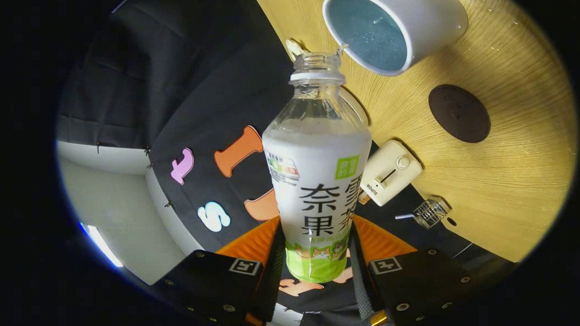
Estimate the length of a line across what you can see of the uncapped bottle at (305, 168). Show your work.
Real size ≈ 5.1 cm
Edges: (271, 175), (368, 156)
Size in pixels = sqrt((368 - 271)^2 + (175 - 156)^2) = 99 px
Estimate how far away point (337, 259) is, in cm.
11.1
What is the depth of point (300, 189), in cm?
8.5
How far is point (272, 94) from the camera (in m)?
0.83
